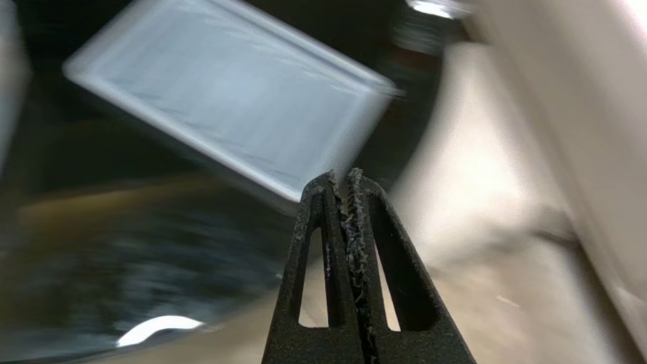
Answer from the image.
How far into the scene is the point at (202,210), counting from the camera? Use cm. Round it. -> Looks like 42 cm.
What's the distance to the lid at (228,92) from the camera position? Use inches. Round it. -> Somewhere near 19 in.
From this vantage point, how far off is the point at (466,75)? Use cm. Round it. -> Depth: 97 cm.
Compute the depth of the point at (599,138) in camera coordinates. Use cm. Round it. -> Close to 78 cm.
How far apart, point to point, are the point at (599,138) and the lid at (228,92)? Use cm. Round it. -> approx 62 cm
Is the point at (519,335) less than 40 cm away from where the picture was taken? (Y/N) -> N.
